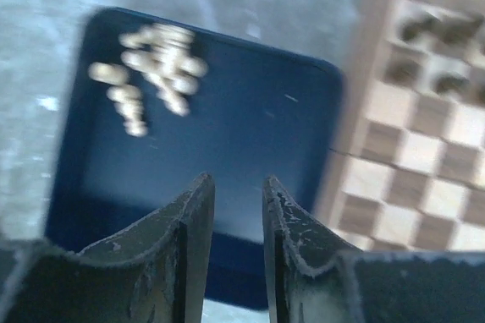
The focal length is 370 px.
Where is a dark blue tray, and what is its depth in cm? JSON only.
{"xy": [255, 133], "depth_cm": 30.2}
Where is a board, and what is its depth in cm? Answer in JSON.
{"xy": [464, 173], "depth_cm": 27.8}
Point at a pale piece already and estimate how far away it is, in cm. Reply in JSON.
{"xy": [107, 73], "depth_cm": 27.1}
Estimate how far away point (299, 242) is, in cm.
7.8
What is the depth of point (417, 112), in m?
0.274
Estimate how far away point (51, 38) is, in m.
0.299
